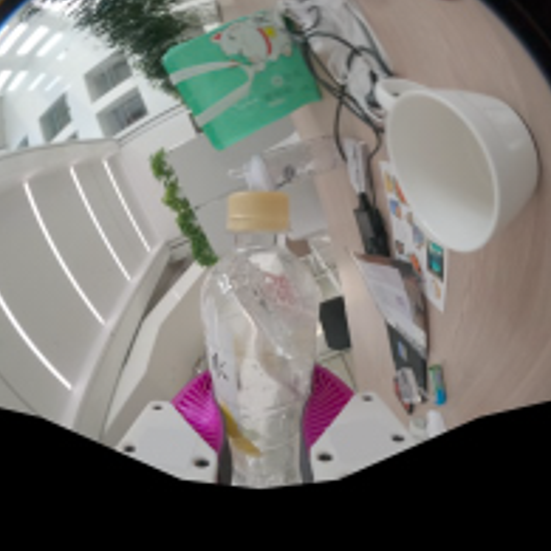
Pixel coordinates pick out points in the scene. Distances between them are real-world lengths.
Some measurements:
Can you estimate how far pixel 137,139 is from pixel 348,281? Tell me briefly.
Roughly 7669 millimetres.
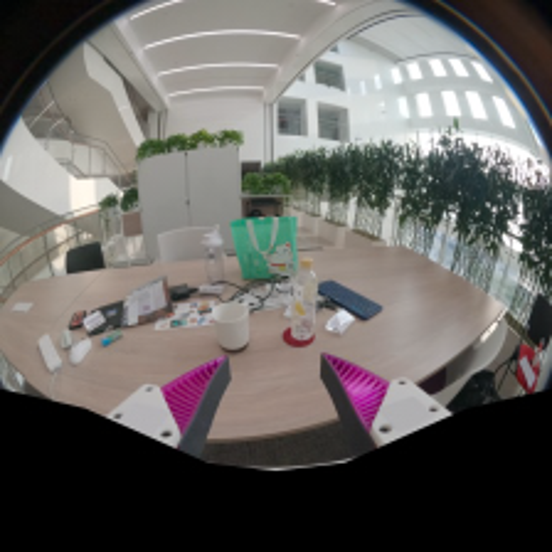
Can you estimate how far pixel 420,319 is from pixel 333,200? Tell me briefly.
Roughly 3591 millimetres.
